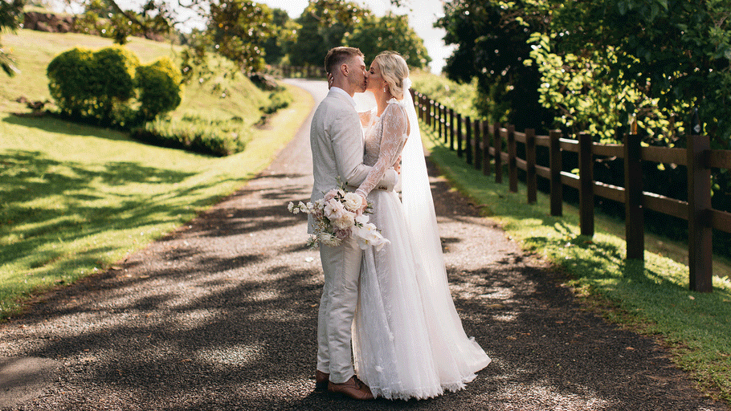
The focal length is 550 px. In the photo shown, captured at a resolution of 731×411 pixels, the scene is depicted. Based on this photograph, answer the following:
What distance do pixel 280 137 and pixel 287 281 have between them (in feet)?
54.5

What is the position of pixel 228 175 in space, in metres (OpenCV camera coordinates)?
(-3.41, -0.75, 13.73)

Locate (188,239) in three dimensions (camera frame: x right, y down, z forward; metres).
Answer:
(-2.51, 0.48, 7.81)

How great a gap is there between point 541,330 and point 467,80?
57.3 ft

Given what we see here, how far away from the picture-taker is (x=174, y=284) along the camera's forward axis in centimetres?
579

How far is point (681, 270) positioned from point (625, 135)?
160cm

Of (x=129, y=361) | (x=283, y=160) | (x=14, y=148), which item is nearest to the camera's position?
(x=129, y=361)

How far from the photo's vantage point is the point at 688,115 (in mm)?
6973

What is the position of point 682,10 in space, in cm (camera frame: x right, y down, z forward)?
(336, -207, 586)

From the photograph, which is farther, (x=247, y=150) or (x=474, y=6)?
(x=247, y=150)

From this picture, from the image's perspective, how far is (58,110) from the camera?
1880cm

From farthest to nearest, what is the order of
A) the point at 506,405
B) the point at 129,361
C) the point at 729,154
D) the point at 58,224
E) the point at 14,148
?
the point at 14,148 → the point at 58,224 → the point at 729,154 → the point at 129,361 → the point at 506,405

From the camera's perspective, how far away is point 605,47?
7035 mm

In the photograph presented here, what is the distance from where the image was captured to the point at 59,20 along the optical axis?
112 feet

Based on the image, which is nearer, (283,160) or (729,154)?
(729,154)

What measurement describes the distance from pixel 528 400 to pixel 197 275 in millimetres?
4017

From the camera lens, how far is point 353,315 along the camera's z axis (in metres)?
3.45

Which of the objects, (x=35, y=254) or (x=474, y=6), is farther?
(x=474, y=6)

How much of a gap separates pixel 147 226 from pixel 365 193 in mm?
6293

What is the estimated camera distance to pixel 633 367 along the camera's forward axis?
3.67 m

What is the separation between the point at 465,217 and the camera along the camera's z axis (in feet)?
29.0

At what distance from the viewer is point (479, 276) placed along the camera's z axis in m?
5.84

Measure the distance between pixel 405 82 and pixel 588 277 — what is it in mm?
3263
